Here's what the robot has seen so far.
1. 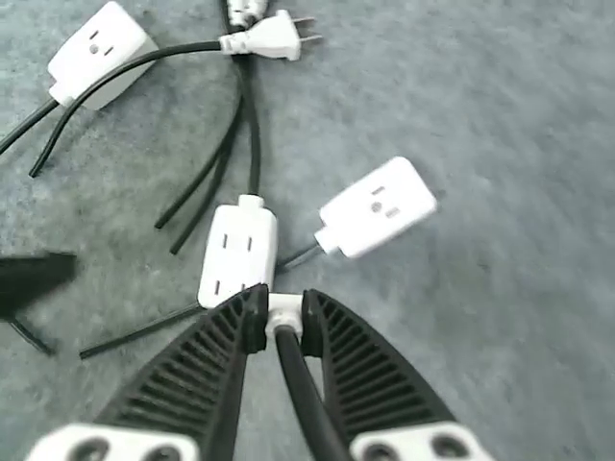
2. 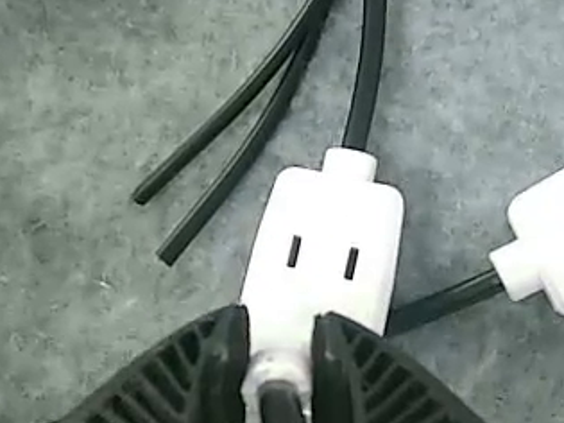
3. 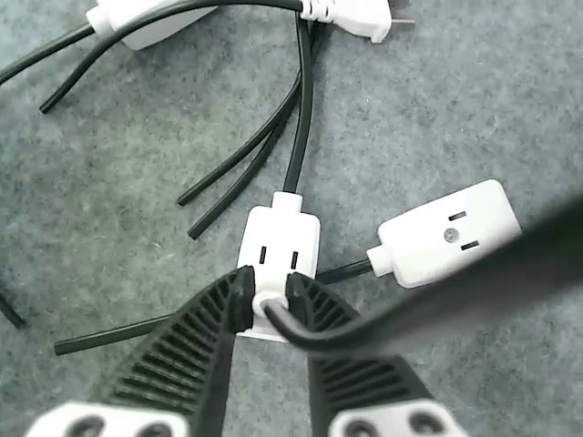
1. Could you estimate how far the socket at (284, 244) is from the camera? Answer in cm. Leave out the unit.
14.9
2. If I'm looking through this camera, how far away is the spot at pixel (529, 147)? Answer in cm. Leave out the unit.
17.8
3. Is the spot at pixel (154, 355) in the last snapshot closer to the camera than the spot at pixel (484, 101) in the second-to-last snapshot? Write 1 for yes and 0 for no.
1
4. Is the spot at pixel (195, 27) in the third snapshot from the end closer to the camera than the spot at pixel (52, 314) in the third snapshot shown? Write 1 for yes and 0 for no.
0
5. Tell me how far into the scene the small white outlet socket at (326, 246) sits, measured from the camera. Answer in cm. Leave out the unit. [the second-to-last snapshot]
15.8
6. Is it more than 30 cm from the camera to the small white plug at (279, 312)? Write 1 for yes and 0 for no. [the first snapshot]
0
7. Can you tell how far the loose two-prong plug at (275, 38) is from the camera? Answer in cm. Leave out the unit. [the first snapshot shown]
23.2
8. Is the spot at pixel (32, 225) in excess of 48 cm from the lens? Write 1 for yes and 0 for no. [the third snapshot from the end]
0
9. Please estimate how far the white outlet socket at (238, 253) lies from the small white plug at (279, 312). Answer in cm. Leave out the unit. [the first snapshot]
8.1
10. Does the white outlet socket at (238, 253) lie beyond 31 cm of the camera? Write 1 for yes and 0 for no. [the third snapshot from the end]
0
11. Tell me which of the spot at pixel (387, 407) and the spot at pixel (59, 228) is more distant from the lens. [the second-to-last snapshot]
spot at pixel (59, 228)
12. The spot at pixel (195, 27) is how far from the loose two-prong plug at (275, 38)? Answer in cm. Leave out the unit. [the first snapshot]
5.2
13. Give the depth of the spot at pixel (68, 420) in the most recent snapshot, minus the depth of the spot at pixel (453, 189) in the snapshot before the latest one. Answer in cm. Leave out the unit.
-11.2
